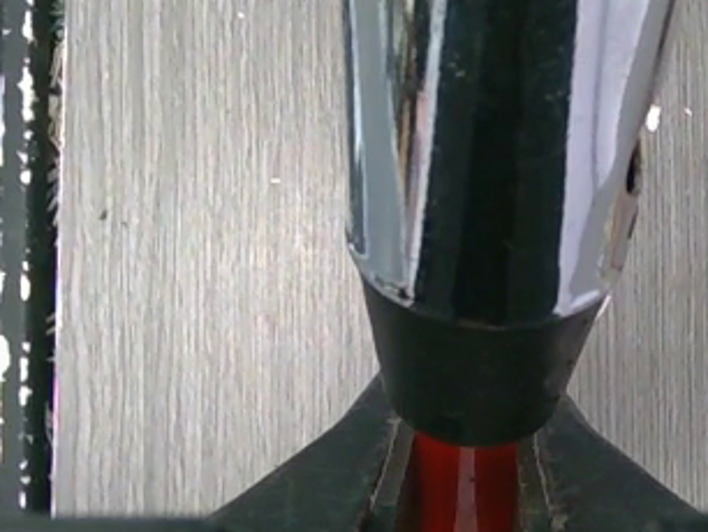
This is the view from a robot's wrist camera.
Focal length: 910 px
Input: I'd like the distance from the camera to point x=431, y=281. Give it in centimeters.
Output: Approximately 7.3 centimeters.
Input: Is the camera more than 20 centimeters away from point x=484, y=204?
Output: no
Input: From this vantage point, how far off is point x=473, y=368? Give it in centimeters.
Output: Roughly 8.0 centimeters from the viewpoint.
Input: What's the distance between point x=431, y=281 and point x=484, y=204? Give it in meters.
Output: About 0.010 meters.
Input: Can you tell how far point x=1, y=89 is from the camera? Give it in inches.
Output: 12.3 inches.
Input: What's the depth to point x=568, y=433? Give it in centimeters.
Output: It's roughly 10.2 centimeters from the lens.
